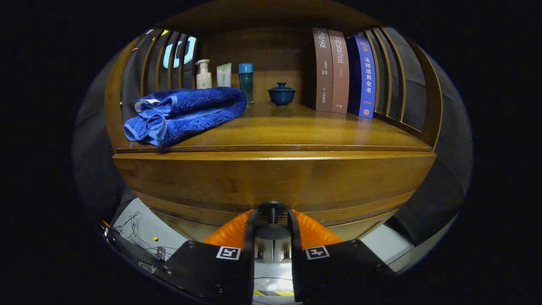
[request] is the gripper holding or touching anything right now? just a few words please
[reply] nothing, it looks empty
[request] What depth would a depth sensor at the camera report for the small tube at 224,75? No need to be exact.
[reply] 28 centimeters from the camera.
[request] Which is nearer to the camera, would you say: the dark blue lidded bowl at 281,94 or the wooden countertop at 296,127?
[reply] The wooden countertop, by the look of it.
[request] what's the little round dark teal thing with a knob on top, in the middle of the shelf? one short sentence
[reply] it looks like a small lidded tea bowl.
[request] The white pump bottle at 203,75 vs the spot at 272,208: how much deeper into the scene is the first? No need to be exact.
[reply] Around 14 centimeters deeper.
[request] Say which is nearer to the lens: the spot at pixel 351,74 or the teal bottle at 246,81.
[reply] The closer one is the spot at pixel 351,74.
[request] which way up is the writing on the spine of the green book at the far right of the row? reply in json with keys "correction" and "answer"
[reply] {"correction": "the book at the far right is blue, not green", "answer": "the writing runs down the spine, upright"}
